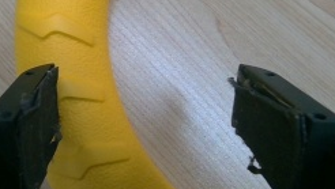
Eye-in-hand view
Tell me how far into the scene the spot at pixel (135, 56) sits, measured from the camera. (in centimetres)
I'd estimate 14.8 cm.

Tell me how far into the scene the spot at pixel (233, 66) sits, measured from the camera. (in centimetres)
I'd estimate 15.7 cm.

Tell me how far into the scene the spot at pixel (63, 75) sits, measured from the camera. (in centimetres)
I'd estimate 10.3 cm.

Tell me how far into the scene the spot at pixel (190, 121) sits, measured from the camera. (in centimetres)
I'd estimate 15.2 cm.

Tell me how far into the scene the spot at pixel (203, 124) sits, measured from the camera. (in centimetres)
I'd estimate 15.3 cm.

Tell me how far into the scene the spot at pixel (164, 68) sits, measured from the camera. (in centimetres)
I'd estimate 15.1 cm.

